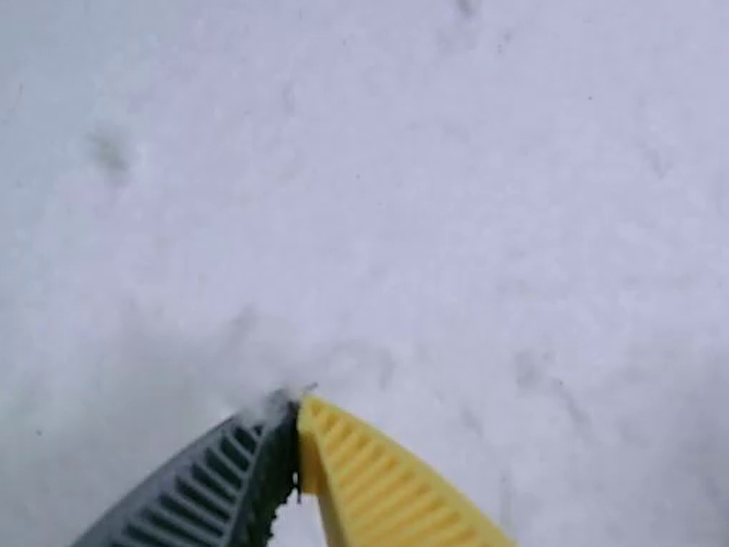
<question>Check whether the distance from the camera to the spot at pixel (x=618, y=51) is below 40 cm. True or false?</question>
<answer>true</answer>
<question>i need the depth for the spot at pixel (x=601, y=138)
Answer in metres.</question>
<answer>0.191 m</answer>
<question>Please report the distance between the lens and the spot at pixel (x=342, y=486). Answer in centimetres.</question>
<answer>10.2 cm</answer>
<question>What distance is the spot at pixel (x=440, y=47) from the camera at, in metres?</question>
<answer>0.200 m</answer>
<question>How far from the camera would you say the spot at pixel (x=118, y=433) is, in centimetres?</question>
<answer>14.7 cm</answer>
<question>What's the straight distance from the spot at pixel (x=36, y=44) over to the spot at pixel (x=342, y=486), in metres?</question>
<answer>0.162 m</answer>
